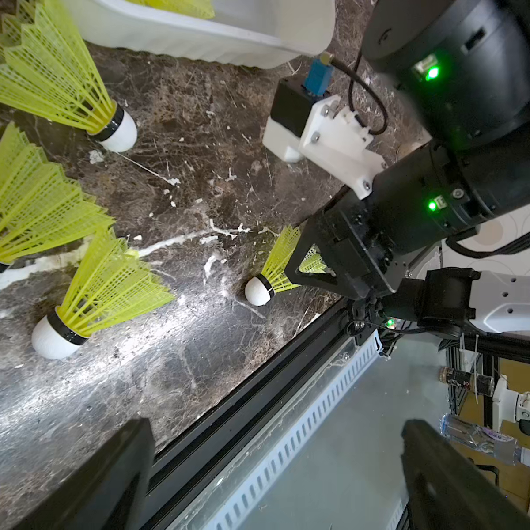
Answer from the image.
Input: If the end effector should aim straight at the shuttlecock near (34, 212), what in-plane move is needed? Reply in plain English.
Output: 4.7 inches to the left and 1.7 inches up in the gripper's frame.
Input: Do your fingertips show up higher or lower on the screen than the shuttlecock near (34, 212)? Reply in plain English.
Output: The fingertips are lower in the camera image.
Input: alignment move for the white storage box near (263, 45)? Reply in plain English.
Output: 0.3 inches to the left and 4.9 inches up.
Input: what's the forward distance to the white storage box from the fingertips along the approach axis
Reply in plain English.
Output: Roughly 8.1 inches ahead of the tips.
